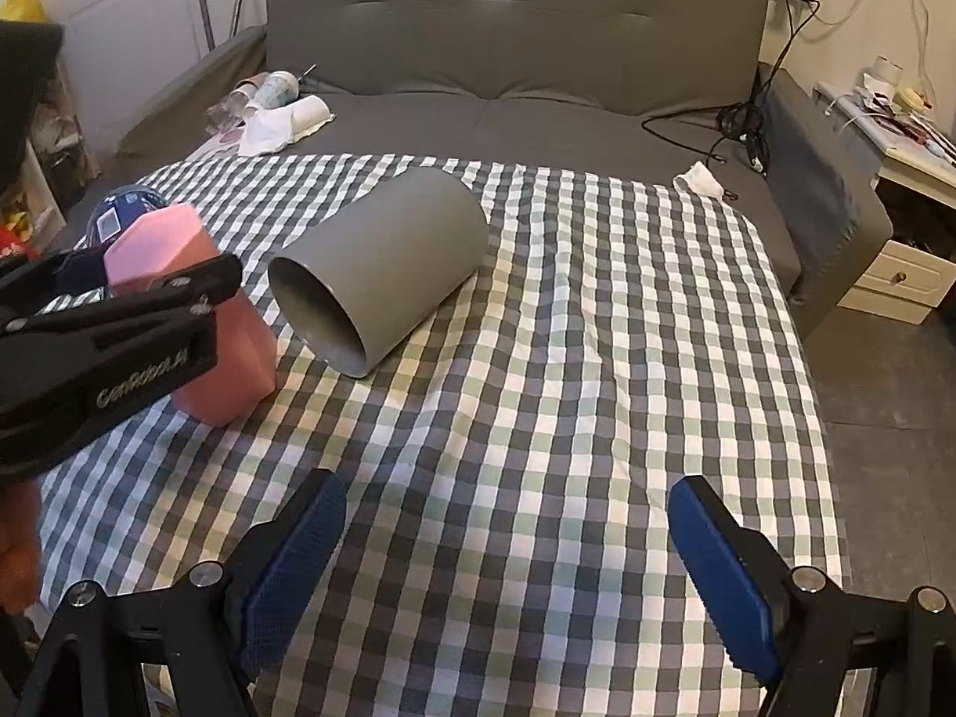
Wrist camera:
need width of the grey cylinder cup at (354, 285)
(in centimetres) ~6.7cm.
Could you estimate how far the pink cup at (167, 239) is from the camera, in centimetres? ~15.6cm.
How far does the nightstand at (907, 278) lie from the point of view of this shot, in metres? ~0.916m.
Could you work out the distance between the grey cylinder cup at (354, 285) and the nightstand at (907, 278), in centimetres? ~131.0cm.
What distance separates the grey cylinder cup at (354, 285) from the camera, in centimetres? ~19.0cm.
